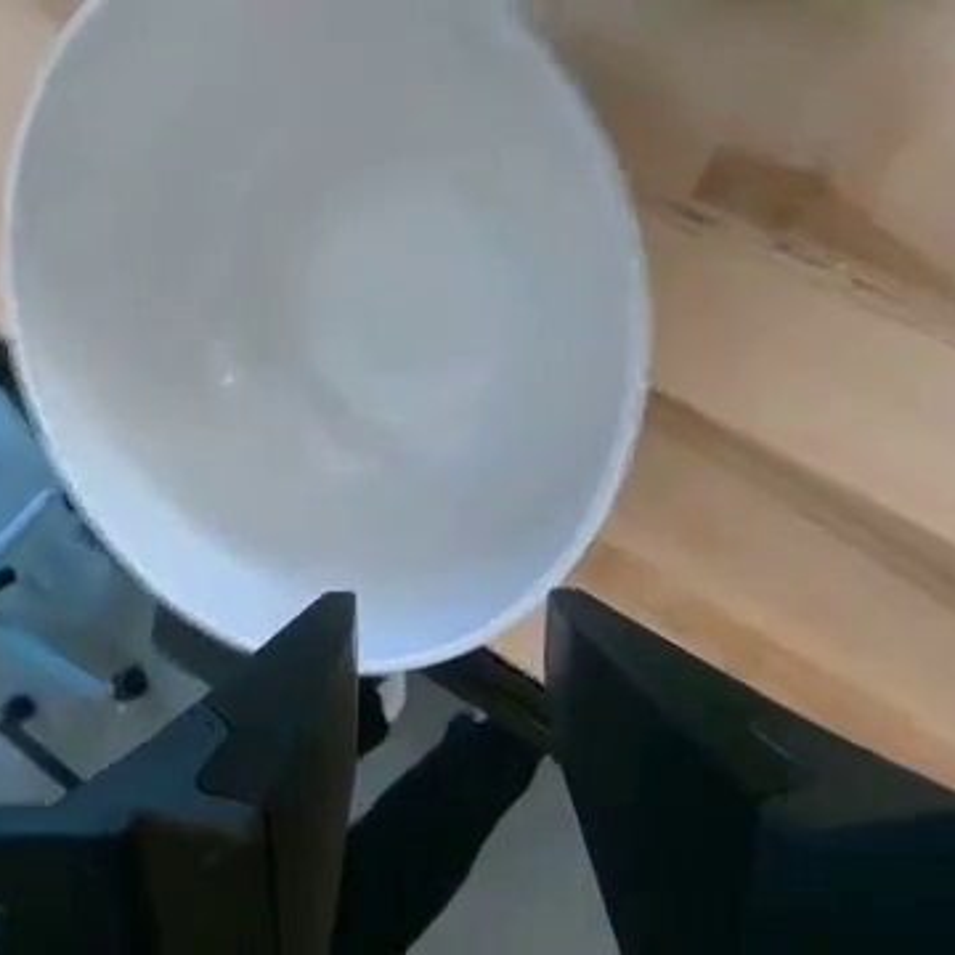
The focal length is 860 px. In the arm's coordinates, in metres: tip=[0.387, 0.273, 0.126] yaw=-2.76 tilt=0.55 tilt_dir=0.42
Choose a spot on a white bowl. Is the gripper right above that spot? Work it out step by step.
White bowl: at (324, 266)
Where the gripper would land: (694, 393)
Offset right in the picture ≈ -0.097 m
Offset up in the picture ≈ 0.024 m
Picture right, in the arm's axes = (cos(yaw), sin(yaw)) = (cos(-2.76), sin(-2.76)) = (-0.928, -0.372)
Picture up, in the arm's axes = (-sin(yaw), cos(yaw)) = (0.372, -0.928)
Move = offset right · picture right + offset up · picture up = -0.097 · (-0.928, -0.372) + 0.024 · (0.372, -0.928) = (0.099, 0.014) m
Goal = tip + move = (0.387, 0.273) + (0.099, 0.014) = (0.486, 0.287) m
Distance to move = √(0.099² + 0.014²) = 0.100 m
Lined up (within 0.02 m)? 0.100 ≥ 0.02, so no
